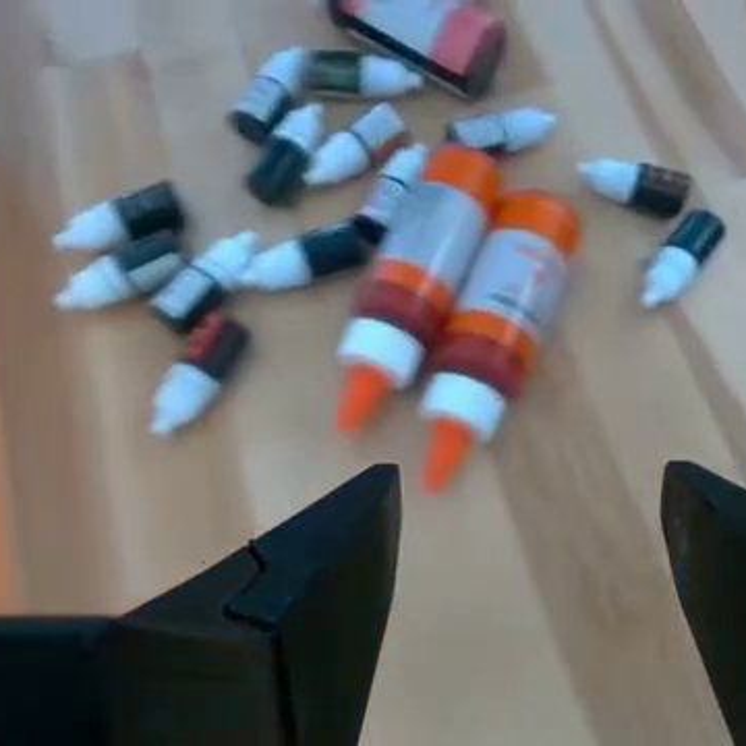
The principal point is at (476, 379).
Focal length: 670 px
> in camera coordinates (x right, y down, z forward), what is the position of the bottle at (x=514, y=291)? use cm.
[1.4, -3.2, 24.0]
